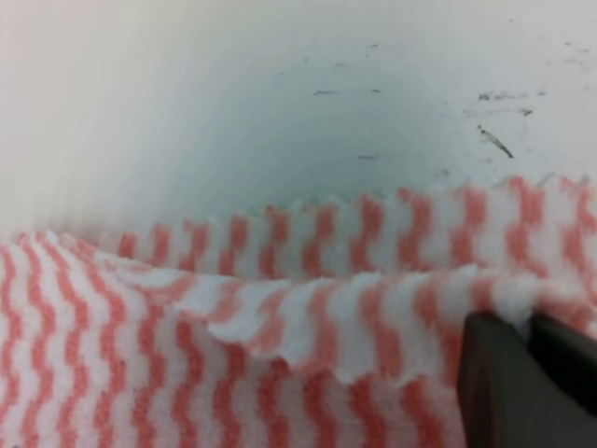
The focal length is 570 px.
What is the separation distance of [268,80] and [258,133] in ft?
0.065

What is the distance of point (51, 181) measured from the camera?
8.38 inches

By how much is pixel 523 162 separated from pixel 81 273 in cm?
13.7

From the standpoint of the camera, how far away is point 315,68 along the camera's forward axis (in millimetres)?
191

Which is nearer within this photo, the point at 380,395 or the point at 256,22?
the point at 380,395

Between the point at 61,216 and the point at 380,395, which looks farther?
the point at 61,216

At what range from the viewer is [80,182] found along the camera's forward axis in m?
0.209

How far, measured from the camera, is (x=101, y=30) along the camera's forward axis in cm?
22.5

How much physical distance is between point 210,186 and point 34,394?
3.32 inches

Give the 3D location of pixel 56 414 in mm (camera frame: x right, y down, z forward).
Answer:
(-69, 52, 171)

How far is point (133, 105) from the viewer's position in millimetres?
211

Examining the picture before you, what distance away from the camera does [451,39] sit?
178mm

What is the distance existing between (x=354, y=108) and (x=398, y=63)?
0.020 m

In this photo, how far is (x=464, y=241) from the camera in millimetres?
147

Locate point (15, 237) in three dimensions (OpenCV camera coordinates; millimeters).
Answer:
(-101, -1, 211)

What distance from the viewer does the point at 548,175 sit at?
0.158 m

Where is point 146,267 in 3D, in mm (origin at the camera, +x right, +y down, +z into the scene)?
(-43, 8, 175)

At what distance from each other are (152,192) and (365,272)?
85mm

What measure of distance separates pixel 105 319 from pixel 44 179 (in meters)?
0.071

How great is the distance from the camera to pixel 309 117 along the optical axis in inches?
7.37
